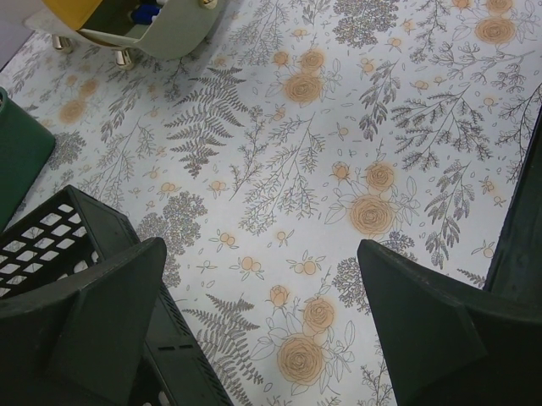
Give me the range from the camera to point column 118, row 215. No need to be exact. approx. 35 cm
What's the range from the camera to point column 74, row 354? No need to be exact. approx. 8 cm
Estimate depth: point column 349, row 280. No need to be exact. approx. 30 cm
